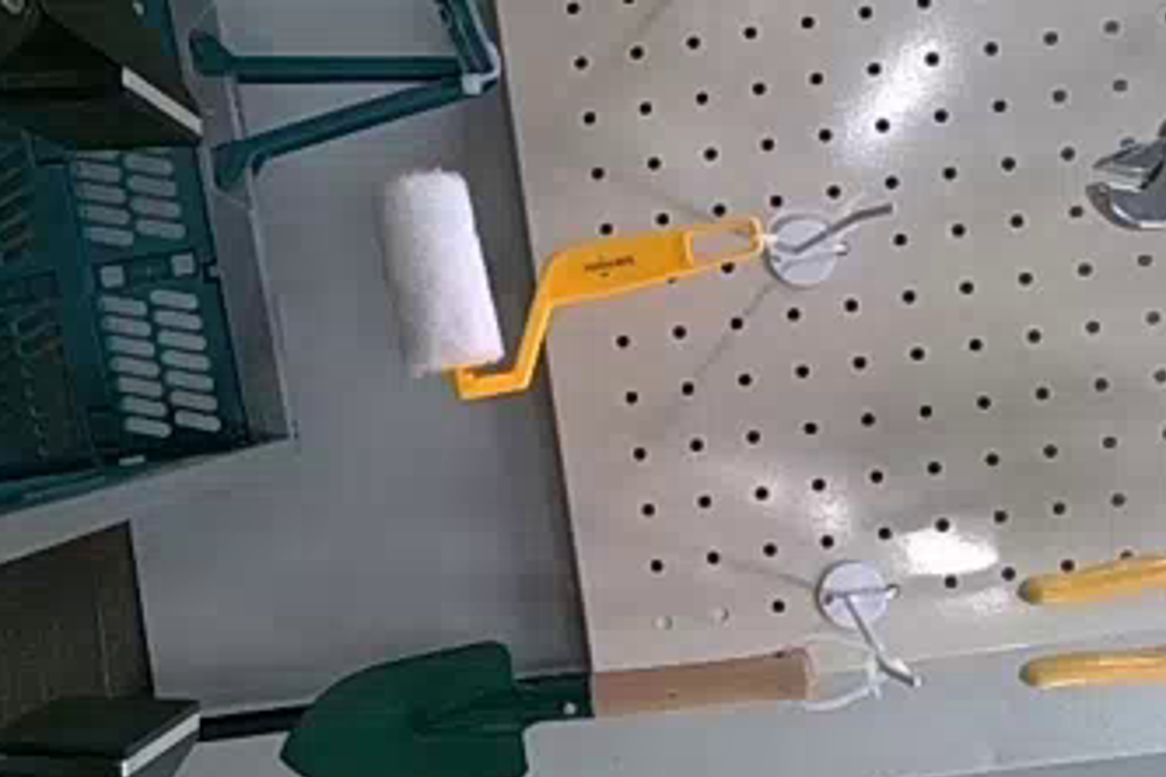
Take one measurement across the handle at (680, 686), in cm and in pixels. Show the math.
True span: about 8.8 cm
Edges: (592, 694), (815, 674)
Apparent span = sqrt((815 - 592)^2 + (694 - 674)^2) = 224 px
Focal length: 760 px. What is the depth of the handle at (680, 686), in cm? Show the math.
Depth = focal length * true span / apparent span = 760 * 8.8 / 224 = 29.9 cm
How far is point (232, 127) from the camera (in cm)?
31.5
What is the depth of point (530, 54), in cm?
39.0
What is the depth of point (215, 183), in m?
0.315
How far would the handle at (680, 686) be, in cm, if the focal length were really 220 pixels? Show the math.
Depth = focal length * true span / apparent span = 220 * 8.8 / 224 = 8.6 cm
